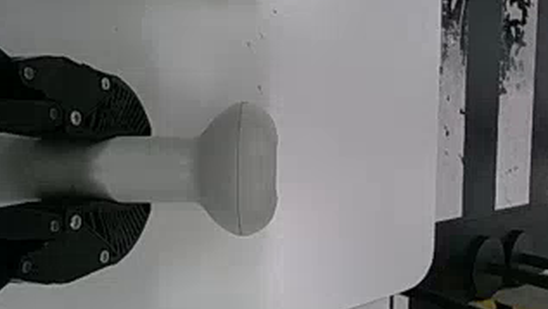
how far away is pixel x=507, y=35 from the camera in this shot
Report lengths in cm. 202.3 centimeters.
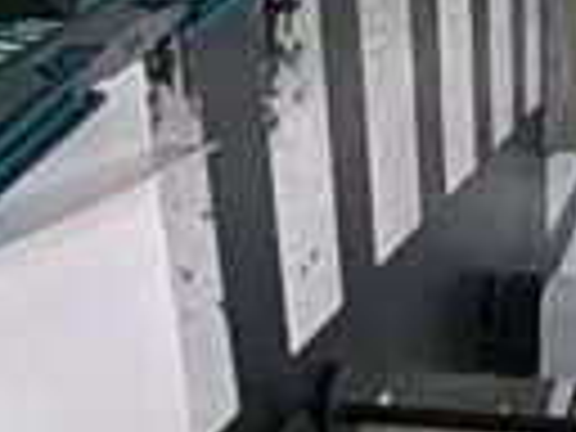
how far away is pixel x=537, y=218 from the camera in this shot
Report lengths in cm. 630.6 centimeters.
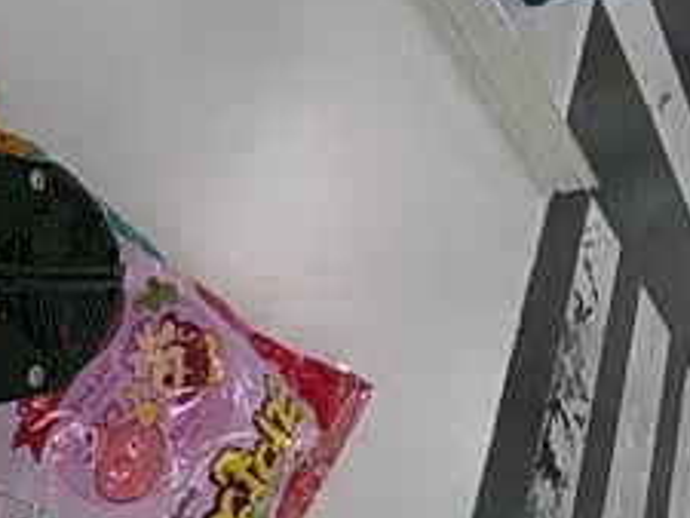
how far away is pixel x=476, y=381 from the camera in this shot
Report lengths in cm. 49.1 centimeters.
